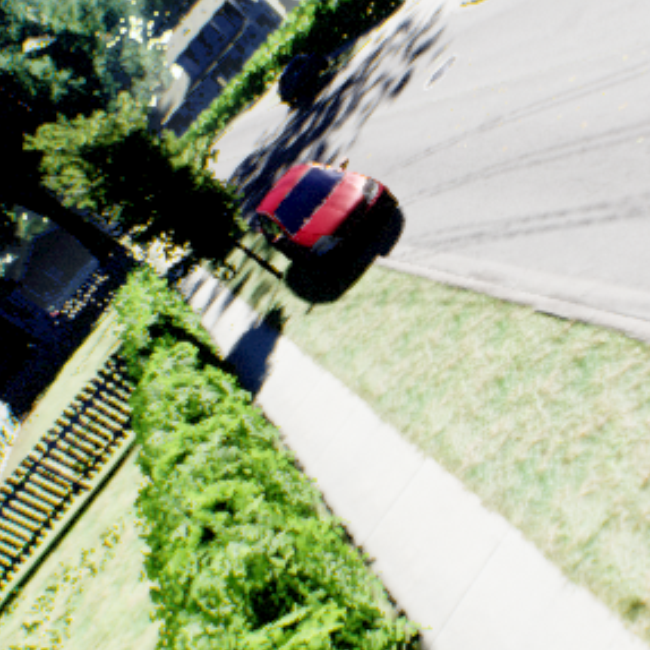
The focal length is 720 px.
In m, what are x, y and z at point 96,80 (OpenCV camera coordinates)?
(-18.31, -20.57, 65.05)

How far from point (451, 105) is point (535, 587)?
12.5 metres

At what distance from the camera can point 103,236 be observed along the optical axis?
2469 inches

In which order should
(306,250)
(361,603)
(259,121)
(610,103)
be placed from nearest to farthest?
(361,603) → (610,103) → (306,250) → (259,121)

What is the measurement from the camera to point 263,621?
5530mm

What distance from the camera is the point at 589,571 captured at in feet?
15.9

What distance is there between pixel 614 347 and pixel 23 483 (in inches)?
637

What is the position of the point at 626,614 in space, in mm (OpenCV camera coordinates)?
(1933, 1856, 4395)

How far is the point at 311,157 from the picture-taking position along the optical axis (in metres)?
25.2

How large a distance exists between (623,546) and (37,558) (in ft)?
55.9

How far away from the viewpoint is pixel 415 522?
695 cm

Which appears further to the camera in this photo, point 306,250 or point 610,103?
point 306,250

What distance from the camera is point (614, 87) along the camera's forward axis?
9.53 m

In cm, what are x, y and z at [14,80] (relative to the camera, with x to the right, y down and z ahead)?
(-1986, -1637, 5279)

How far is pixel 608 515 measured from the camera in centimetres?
500

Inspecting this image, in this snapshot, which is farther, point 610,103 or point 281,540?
point 610,103

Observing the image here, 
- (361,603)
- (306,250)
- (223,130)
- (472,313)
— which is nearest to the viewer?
(361,603)

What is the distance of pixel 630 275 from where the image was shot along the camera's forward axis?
21.9 ft

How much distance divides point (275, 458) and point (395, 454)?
2.15 m

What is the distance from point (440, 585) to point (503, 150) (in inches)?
298

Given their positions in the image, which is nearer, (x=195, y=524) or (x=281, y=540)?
(x=281, y=540)

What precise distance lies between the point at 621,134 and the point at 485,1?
13080 mm

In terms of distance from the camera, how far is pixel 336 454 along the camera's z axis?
924 cm
